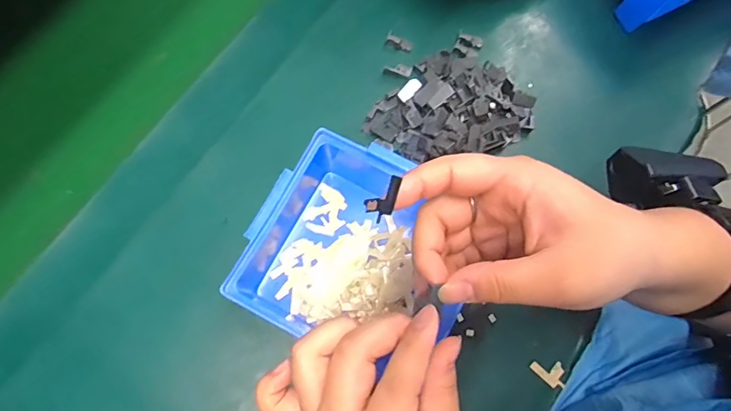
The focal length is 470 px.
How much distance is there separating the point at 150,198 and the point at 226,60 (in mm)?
122

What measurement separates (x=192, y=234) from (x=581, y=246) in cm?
26.4

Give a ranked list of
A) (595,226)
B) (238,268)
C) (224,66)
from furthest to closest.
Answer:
(224,66) > (238,268) > (595,226)

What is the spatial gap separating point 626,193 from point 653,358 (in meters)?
0.22

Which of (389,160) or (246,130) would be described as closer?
(389,160)

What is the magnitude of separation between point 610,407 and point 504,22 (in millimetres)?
330

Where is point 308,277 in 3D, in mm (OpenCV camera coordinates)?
(-41, 51, 343)

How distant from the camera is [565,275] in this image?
0.667ft

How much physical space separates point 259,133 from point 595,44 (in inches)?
11.83

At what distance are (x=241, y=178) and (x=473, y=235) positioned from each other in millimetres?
189

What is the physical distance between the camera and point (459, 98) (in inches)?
14.41

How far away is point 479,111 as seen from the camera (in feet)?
1.17

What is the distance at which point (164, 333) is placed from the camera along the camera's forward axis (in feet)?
1.10

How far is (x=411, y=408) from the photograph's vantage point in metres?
0.20

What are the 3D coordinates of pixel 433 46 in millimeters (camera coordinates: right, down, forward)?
(58, -135, 396)

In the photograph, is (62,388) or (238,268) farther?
(62,388)

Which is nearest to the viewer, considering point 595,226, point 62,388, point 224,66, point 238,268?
point 595,226

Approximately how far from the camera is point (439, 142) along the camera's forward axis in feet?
1.16

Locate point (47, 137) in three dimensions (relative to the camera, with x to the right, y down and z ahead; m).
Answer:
(-0.263, -0.057, 0.403)

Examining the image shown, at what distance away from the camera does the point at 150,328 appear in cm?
33.1

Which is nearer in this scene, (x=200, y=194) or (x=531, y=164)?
(x=531, y=164)

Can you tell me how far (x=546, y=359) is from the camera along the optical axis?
13.28 inches

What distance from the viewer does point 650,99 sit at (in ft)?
1.27
